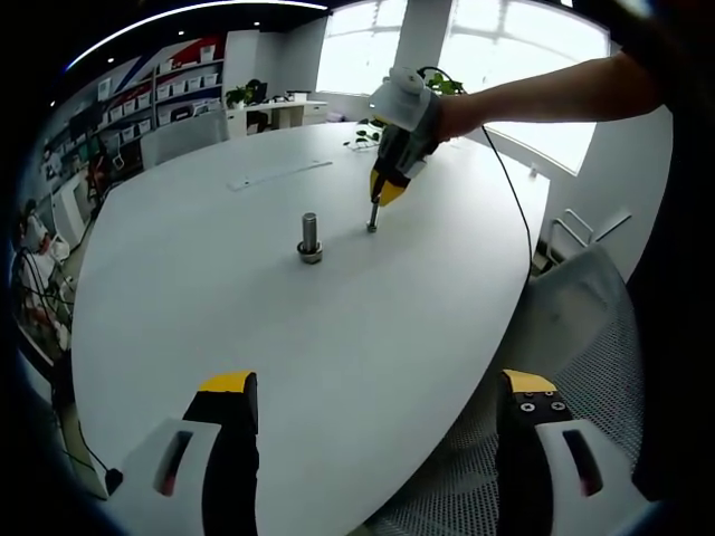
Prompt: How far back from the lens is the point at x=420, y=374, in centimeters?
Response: It's roughly 21.9 cm from the lens.

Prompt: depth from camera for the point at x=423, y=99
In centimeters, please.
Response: 20.5 cm from the camera.

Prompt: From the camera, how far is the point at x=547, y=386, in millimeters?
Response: 76 mm from the camera.

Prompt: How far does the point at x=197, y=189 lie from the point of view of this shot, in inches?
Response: I'd estimate 17.4 in.

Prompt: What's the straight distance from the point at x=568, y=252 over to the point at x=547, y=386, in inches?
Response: 62.9 in

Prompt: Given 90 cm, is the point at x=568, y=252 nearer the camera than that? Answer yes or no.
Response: No

